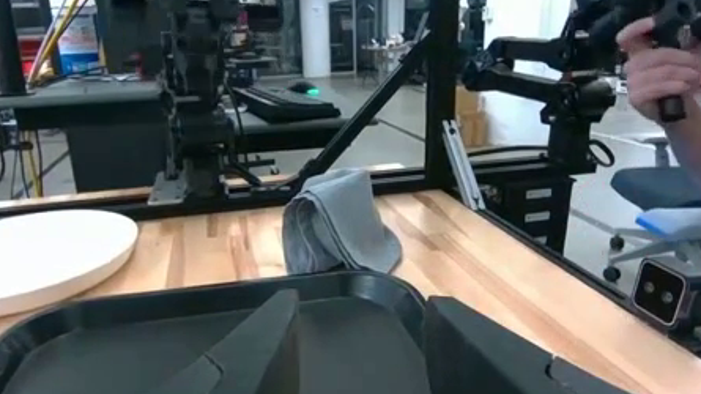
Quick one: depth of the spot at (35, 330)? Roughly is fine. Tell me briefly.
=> The spot at (35, 330) lies at roughly 41 centimeters from the camera.
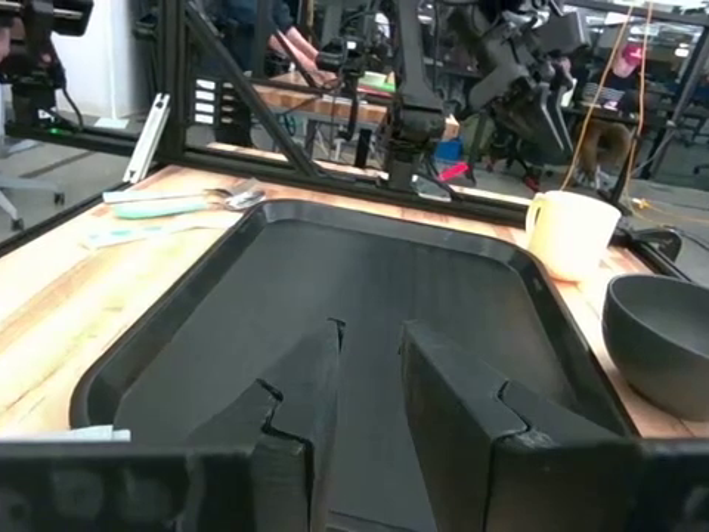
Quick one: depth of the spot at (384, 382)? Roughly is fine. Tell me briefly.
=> The spot at (384, 382) lies at roughly 37 centimeters from the camera.
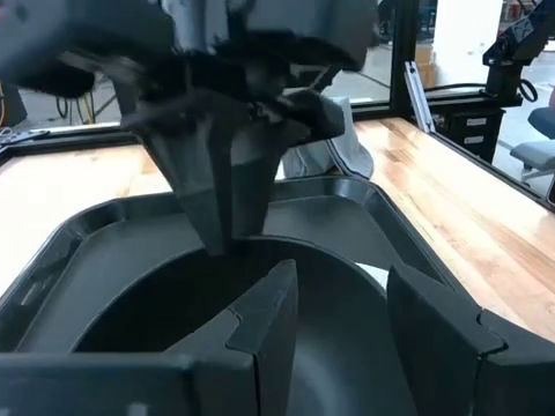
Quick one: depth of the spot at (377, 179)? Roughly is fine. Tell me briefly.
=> The spot at (377, 179) lies at roughly 51 centimeters from the camera.
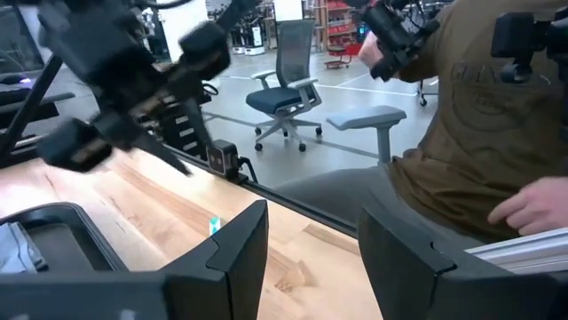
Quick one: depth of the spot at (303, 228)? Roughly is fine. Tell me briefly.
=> The spot at (303, 228) lies at roughly 33 centimeters from the camera.
